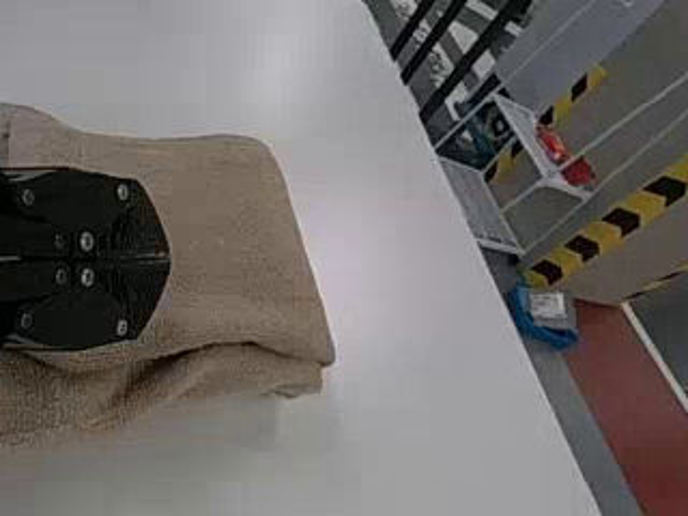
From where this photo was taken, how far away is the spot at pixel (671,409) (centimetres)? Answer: 227.6 cm
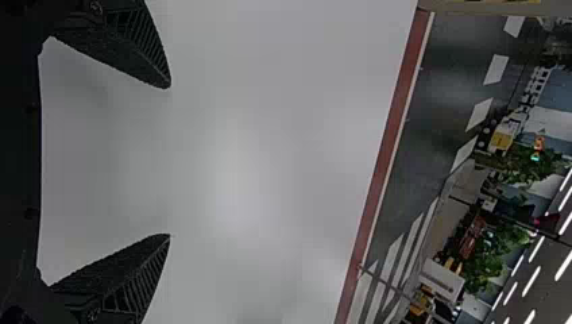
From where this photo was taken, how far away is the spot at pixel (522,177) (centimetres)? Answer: 710.3 cm
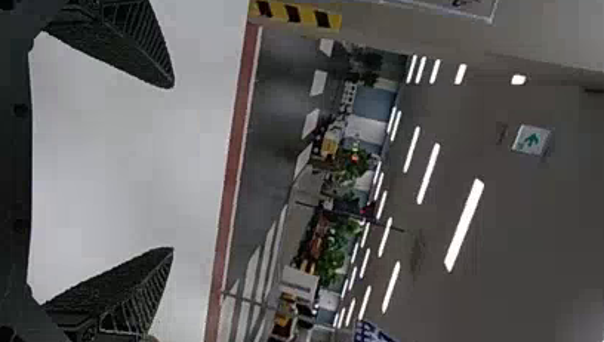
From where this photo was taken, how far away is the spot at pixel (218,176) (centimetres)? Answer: 62.9 cm
